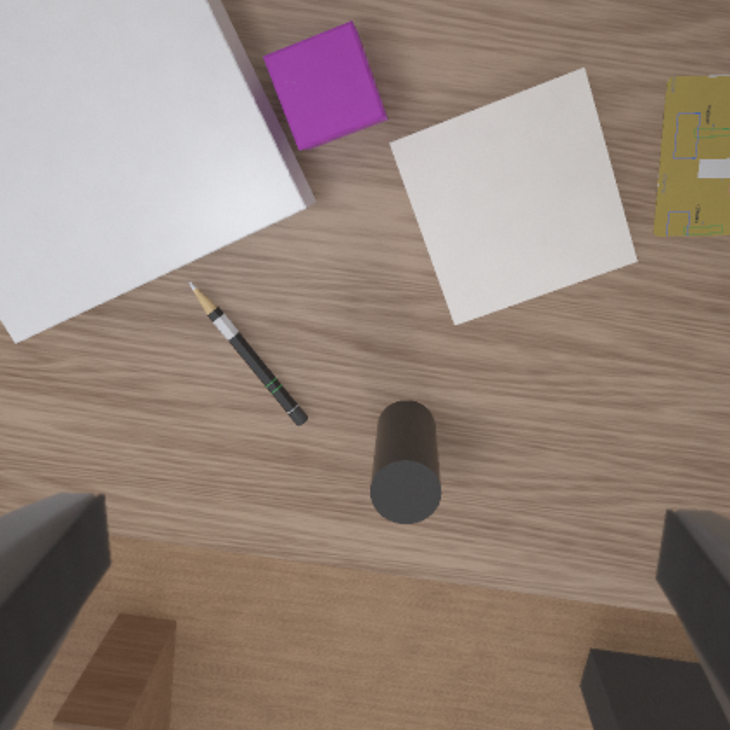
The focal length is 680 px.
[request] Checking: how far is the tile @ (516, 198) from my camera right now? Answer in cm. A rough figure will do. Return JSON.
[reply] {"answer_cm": 37}
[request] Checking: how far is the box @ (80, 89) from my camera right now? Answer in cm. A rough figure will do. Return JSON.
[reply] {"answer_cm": 34}
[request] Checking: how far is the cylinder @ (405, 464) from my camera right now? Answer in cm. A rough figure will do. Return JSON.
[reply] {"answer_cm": 34}
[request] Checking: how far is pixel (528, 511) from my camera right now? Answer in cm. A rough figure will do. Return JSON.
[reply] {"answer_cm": 44}
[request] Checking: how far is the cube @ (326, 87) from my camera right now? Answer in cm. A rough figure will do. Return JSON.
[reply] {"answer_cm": 32}
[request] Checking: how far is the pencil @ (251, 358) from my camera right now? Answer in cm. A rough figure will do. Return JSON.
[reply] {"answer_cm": 41}
